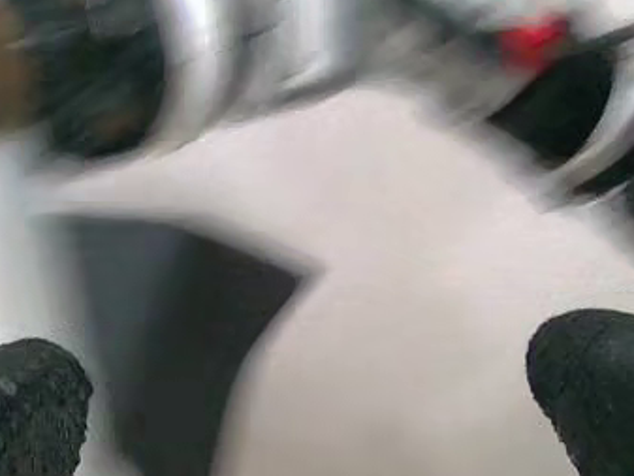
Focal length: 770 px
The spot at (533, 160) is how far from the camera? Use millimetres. I'd say 323mm.
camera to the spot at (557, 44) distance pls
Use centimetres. 29.9cm, roughly.
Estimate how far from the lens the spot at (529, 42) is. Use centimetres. It's roughly 29.6cm from the lens.
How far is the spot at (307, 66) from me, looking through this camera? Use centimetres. Looks like 26.5cm.
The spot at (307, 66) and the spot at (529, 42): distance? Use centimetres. Looks like 8.9cm.
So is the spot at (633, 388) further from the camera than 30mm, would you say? Yes
